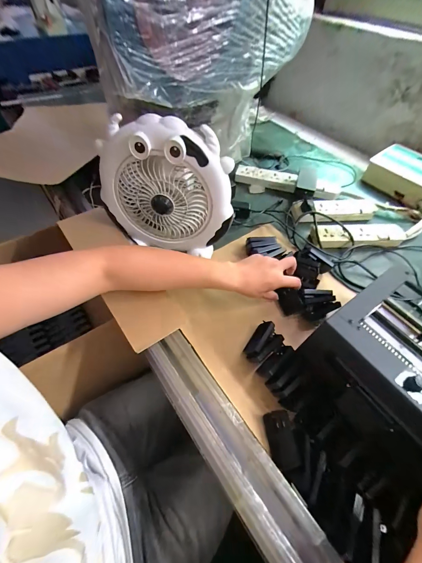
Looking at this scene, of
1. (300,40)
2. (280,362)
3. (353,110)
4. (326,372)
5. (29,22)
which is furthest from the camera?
(29,22)

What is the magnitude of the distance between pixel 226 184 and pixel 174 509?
1.874 ft

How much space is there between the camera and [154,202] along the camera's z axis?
1.518 ft

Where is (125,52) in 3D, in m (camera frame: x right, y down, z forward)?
(-0.133, -0.354, 0.374)

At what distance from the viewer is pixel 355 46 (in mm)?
801

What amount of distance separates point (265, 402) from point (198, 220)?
0.355 m

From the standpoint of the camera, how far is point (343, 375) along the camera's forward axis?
0.347 meters

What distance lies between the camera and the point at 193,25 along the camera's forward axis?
0.384 metres

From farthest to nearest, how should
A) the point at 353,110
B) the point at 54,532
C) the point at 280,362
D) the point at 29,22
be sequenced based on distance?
the point at 29,22 → the point at 353,110 → the point at 280,362 → the point at 54,532

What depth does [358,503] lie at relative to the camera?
30.4cm

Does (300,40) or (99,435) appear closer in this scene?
(99,435)

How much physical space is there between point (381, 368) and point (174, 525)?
1.363ft

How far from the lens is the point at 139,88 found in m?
0.406

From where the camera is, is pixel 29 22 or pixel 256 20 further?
pixel 29 22

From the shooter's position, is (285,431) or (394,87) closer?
(285,431)

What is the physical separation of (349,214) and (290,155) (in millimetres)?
330

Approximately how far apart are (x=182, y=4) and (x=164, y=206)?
0.932 ft

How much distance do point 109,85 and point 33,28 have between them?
182.1 centimetres

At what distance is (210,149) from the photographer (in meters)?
0.396

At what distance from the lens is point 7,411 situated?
245mm

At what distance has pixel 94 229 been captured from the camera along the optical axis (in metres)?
0.563

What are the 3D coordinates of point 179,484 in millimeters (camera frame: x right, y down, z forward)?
(-58, 370, 434)

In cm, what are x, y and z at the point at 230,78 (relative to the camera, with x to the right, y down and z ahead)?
(3.7, -40.0, 47.9)
